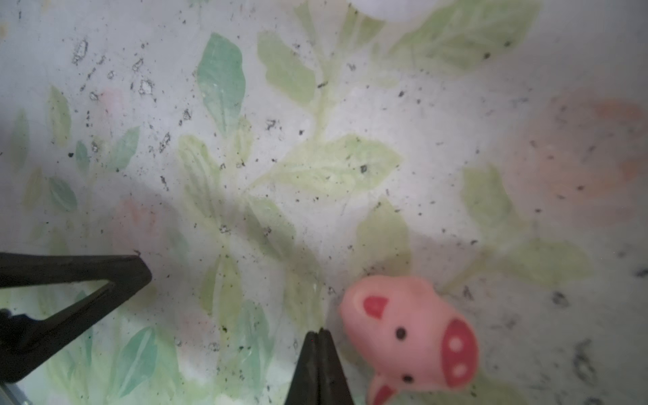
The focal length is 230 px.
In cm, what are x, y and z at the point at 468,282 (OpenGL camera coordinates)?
(6.1, -2.6, -9.2)

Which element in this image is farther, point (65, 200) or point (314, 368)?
point (65, 200)

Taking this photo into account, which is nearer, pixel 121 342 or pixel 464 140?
pixel 464 140

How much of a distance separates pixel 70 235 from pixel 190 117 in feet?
0.414

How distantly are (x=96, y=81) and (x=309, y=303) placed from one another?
0.646ft

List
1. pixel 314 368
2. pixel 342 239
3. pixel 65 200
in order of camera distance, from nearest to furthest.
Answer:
pixel 314 368
pixel 342 239
pixel 65 200

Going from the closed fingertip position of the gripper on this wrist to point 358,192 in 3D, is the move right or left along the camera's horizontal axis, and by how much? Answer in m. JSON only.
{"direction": "right", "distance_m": 0.020}

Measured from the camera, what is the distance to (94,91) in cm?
15.4

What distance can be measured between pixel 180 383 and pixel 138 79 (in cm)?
17.6

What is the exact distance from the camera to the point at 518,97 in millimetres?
87

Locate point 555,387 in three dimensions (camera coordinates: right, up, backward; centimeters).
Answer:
(8.8, -6.0, -8.4)

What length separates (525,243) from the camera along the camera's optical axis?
86 mm

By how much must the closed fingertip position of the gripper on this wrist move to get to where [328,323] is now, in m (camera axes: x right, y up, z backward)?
(0.006, 0.002, -0.014)

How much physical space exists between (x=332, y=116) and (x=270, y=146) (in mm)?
34

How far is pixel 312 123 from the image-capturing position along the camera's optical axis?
0.110 metres

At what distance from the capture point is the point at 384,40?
0.331 feet

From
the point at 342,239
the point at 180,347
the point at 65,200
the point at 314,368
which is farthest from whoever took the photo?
the point at 65,200

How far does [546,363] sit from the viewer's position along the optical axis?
8.4 centimetres

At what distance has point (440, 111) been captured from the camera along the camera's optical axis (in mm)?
94

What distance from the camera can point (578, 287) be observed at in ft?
0.268

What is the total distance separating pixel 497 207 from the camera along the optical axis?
3.50 inches

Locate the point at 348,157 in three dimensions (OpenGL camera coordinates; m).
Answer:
(0.014, 0.024, -0.105)

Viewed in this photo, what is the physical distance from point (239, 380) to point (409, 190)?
126 mm

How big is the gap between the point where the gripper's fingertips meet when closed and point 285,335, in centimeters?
2.6

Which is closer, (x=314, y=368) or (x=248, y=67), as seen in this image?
(x=314, y=368)

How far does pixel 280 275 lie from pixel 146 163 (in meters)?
0.108

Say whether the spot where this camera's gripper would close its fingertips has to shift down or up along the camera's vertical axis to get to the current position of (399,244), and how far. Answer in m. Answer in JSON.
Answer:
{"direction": "up", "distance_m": 0.038}
